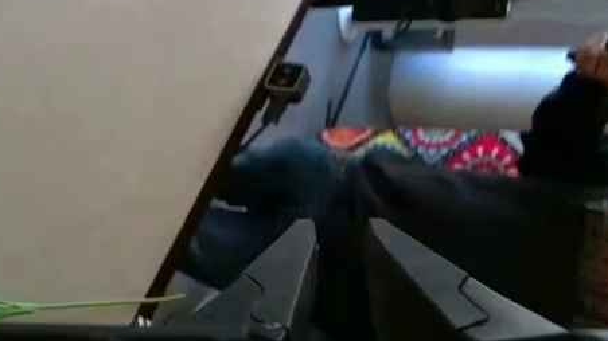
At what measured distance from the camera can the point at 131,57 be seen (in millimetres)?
340

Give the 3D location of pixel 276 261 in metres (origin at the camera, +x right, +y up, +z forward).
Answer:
(-0.005, -0.016, 0.078)

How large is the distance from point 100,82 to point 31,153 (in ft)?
0.24

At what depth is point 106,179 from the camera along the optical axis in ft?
1.11

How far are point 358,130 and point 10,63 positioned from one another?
7.372ft

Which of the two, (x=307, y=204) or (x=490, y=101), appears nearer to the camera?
(x=307, y=204)

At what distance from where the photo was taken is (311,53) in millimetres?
2361

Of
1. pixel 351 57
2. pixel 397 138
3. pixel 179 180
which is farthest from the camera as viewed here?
pixel 351 57

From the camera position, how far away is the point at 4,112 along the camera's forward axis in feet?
0.86

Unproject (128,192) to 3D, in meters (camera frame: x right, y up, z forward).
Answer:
(-0.146, -0.018, 0.357)

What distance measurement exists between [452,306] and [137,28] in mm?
344

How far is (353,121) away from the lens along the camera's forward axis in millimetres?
2973

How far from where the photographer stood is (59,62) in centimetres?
28.9

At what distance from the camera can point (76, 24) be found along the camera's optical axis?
0.29m

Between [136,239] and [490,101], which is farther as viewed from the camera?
[490,101]

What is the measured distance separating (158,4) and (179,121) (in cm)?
10.2

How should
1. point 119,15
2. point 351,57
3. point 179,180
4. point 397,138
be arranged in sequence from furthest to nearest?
point 351,57 → point 397,138 → point 179,180 → point 119,15

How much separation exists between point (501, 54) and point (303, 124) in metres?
1.78

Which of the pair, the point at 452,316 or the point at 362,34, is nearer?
the point at 452,316

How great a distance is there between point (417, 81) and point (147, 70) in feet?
10.72

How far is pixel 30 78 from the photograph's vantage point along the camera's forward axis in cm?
27.3

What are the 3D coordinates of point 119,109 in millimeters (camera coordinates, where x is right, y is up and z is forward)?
(-146, 48, 337)

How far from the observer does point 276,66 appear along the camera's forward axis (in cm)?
53.3
